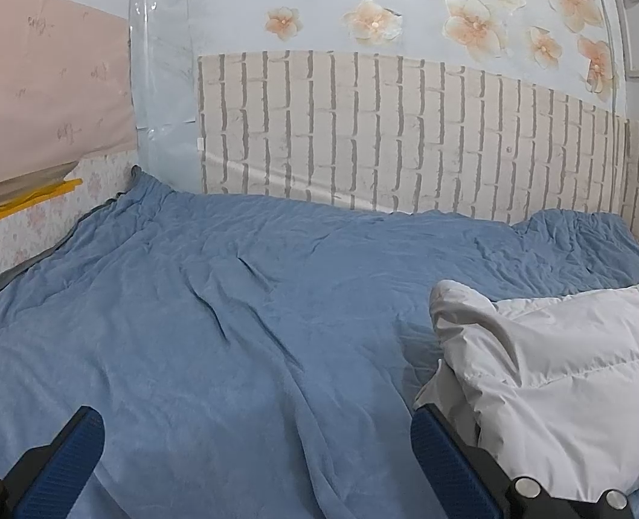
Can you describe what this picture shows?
A gripper's two fingers reach over a bed-like surface covered in wrinkled blue fabric, with a puffy white item on the right and a wall with a brick-like pattern and peach flowers behind.
Tell me the depth offset from the bed @ x=195, y=343 to point x=154, y=181. Round it.
Estimated 80 centimeters.
closer one? point x=382, y=36 / point x=231, y=231
That's point x=231, y=231.
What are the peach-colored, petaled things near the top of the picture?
Flower decorations
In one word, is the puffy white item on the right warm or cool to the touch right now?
Unknown
